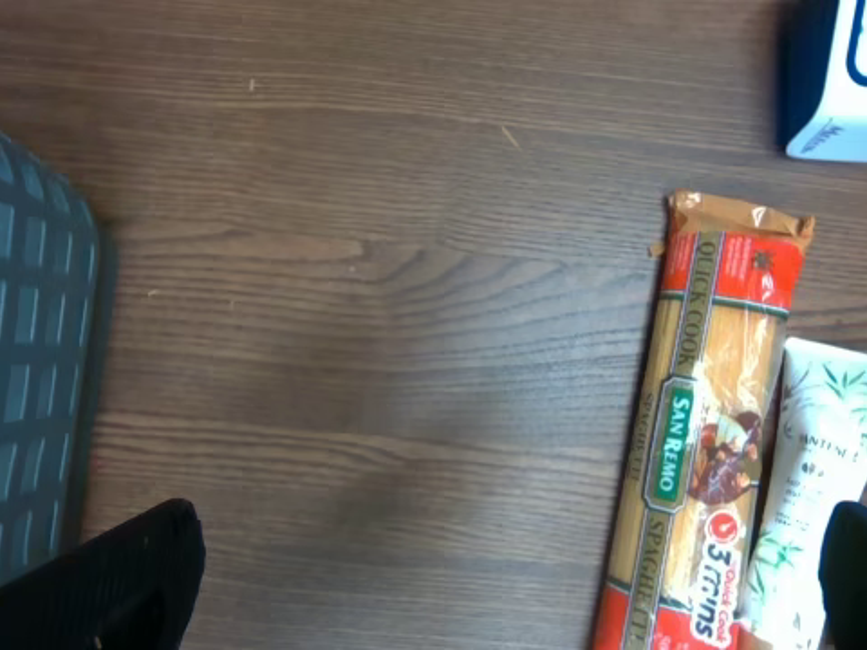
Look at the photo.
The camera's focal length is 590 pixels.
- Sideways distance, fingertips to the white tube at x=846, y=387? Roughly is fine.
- Maybe 21cm to the right.
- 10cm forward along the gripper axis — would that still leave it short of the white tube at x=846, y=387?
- Yep.
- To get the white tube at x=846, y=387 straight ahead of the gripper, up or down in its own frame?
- It's down in the gripper's frame.
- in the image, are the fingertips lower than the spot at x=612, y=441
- Yep.
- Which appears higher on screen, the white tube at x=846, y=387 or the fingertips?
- In the picture, the white tube at x=846, y=387 appears higher than the fingertips.
